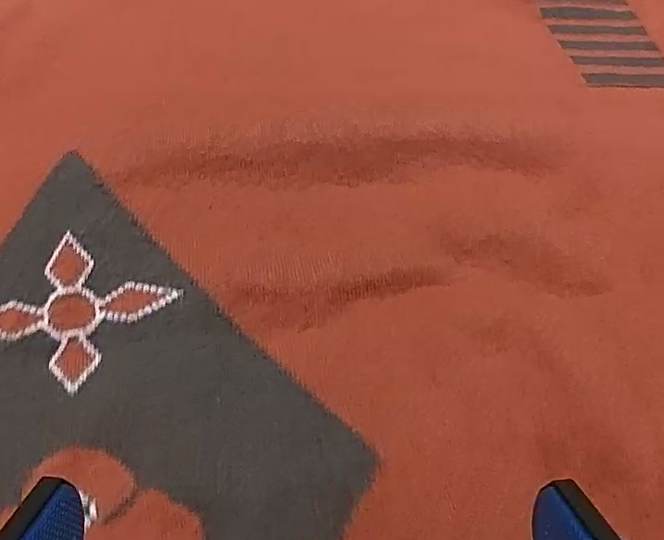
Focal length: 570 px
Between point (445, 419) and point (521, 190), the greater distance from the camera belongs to point (521, 190).
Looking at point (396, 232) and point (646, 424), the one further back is point (396, 232).
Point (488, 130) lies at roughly 0.221 meters from the camera.
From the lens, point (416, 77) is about 0.237 meters away.
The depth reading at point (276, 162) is 0.212 meters.
